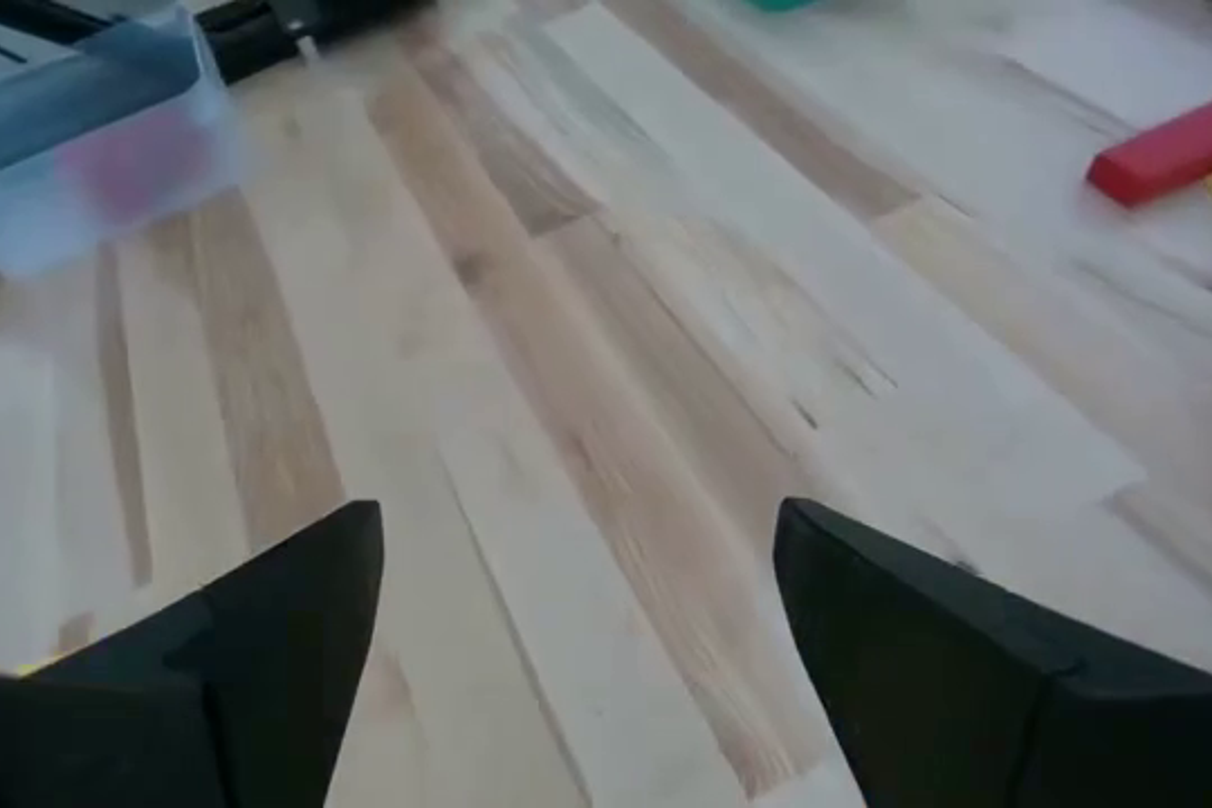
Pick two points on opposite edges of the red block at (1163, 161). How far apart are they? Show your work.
Actual span ≈ 2.6 cm
Edge pixels: (1150, 131), (1175, 187)
Apparent span = √((1175 - 1150)² + (187 - 131)²) = 61 px
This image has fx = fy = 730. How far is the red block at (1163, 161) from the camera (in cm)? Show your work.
Distance = focal length × actual span / apparent span = 730 × 2.6 / 61 = 31.1 cm
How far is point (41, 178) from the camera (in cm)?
41.7
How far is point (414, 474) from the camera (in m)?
0.314
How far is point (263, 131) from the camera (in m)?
0.495
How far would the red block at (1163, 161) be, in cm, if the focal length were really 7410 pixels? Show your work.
Distance = focal length × actual span / apparent span = 7410 × 2.6 / 61 = 315.8 cm
